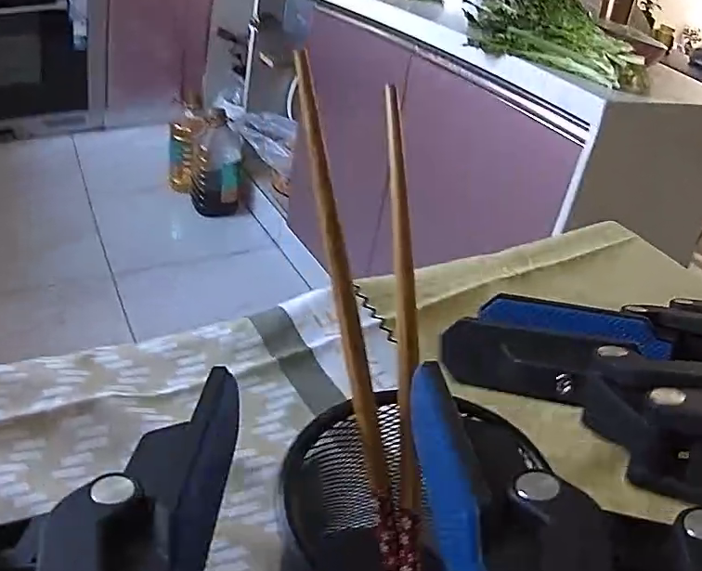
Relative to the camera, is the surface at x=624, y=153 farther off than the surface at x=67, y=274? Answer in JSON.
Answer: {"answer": false}
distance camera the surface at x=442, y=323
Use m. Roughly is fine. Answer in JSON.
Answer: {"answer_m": 0.35}
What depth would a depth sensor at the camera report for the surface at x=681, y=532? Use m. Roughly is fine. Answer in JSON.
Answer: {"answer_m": 0.07}
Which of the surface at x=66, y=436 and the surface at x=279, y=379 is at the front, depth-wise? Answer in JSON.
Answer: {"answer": "surface at x=66, y=436"}
